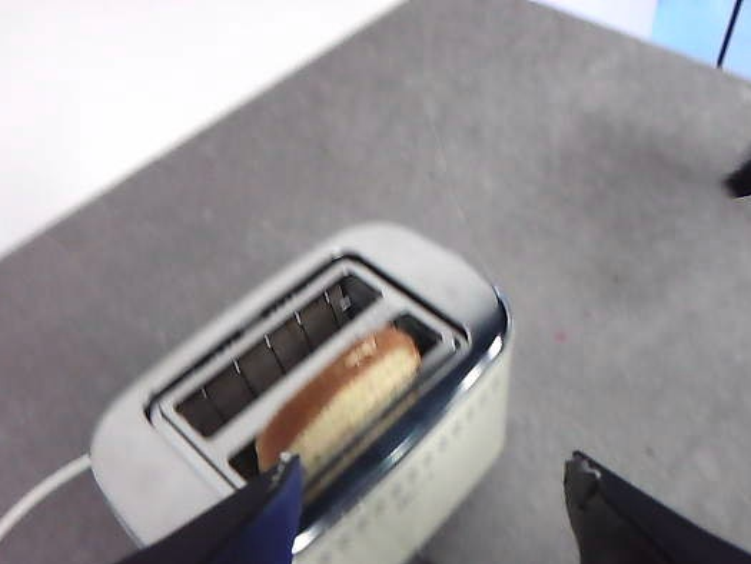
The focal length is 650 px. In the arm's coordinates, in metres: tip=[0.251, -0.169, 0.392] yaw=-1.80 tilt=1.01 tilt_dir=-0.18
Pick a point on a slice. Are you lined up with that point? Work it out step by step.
Slice: at (339, 407)
Where the gripper would land if it went straight down: below the picture
Error right in the picture ~ -0.066 m
Error up in the picture ~ 0.122 m
Picture right, in the arm's axes = (cos(yaw), sin(yaw)) = (cos(-1.80), sin(-1.80)) = (-0.227, -0.974)
Picture up, in the arm's axes = (-sin(yaw), cos(yaw)) = (0.974, -0.227)
Move = error right * picture right + error up * picture up = -0.066 * (-0.227, -0.974) + 0.122 * (0.974, -0.227) = (0.134, 0.037) m
New position = tip + move = (0.251, -0.169) + (0.134, 0.037) = (0.385, -0.132) m
Length of the move = sqrt(0.134**2 + 0.037**2) = 0.139 m
Lined up (within 0.02 m)? 0.139 >= 0.02, so no
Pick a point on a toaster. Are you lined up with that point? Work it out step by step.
Toaster: at (394, 458)
Where the gripper would land if it went straight down: below the picture
Error right in the picture ~ -0.040 m
Error up in the picture ~ 0.107 m
Picture right, in the arm's axes = (cos(yaw), sin(yaw)) = (cos(-1.80), sin(-1.80)) = (-0.227, -0.974)
Picture up, in the arm's axes = (-sin(yaw), cos(yaw)) = (0.974, -0.227)
Move = error right * picture right + error up * picture up = -0.040 * (-0.227, -0.974) + 0.107 * (0.974, -0.227) = (0.113, 0.015) m
New position = tip + move = (0.251, -0.169) + (0.113, 0.015) = (0.364, -0.154) m
Length of the move = sqrt(0.113**2 + 0.015**2) = 0.114 m
Lined up (within 0.02 m)? 0.114 >= 0.02, so no
